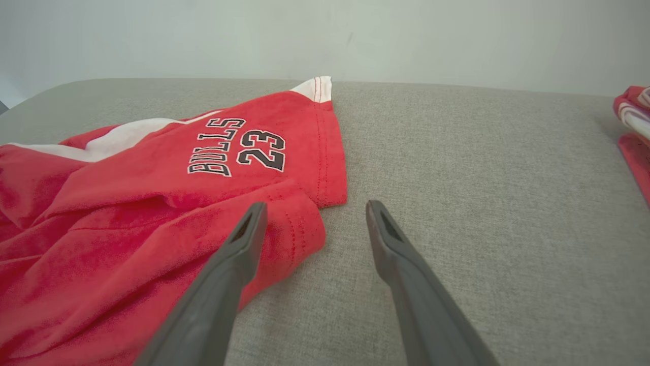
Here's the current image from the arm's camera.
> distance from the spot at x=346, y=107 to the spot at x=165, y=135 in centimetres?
~16.7 cm.
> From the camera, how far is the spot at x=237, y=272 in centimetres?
~8.0 cm.
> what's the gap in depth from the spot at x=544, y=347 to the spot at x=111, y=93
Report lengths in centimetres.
~25.9 cm.
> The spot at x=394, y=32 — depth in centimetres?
~38.0 cm.
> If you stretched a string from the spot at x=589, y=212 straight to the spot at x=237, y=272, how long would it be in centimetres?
~20.3 cm.
